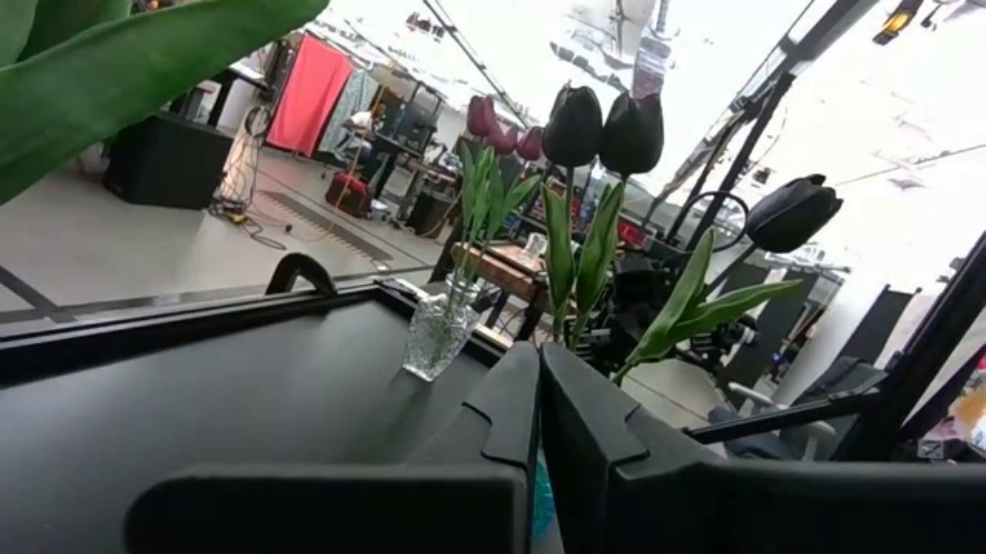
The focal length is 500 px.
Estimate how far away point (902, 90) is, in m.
3.65
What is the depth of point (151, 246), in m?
2.66
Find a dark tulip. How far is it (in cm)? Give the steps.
Pixel: (632, 151)
Edge pixels: (630, 175), (634, 99)
Apparent span = √((634 - 630)² + (175 - 99)²) = 76 px
True span ≈ 4.2 cm
Depth = focal length · true span / apparent span = 500 · 4.2 / 76 = 27.6 cm
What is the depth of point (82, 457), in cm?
30.0
